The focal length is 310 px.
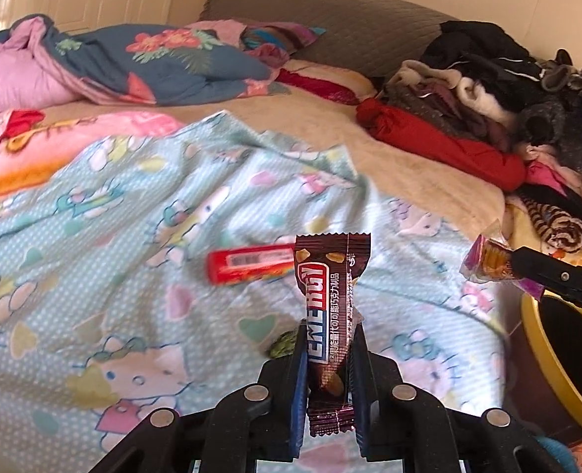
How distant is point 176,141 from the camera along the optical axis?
15.54 inches

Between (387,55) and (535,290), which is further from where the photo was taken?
(387,55)

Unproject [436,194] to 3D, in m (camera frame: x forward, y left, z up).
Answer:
(0.552, -0.283, 0.088)

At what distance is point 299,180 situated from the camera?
410 mm

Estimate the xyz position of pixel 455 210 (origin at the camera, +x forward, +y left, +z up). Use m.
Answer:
(0.507, -0.302, 0.053)

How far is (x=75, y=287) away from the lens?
0.204 metres

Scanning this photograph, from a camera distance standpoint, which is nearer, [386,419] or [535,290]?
[386,419]

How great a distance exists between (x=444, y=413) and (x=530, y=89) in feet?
3.547

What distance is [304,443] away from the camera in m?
0.154

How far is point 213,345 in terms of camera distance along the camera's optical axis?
0.671 feet

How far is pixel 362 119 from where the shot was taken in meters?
0.864

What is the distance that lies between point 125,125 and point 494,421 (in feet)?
1.833

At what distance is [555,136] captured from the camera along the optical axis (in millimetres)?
625

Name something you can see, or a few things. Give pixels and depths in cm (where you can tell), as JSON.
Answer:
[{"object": "purple snack wrapper", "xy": [485, 258], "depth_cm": 15.3}, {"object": "red tube", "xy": [252, 265], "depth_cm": 24.7}, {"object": "yellow-rimmed bin", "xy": [569, 369]}, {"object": "Hello Kitty sheet", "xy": [103, 255], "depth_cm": 23.4}, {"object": "brown chocolate-bar wrapper", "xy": [332, 305], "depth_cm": 10.8}]

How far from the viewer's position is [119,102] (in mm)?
656

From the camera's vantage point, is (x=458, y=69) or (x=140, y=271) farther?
(x=458, y=69)

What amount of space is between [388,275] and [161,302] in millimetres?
216

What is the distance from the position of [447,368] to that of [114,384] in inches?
10.02
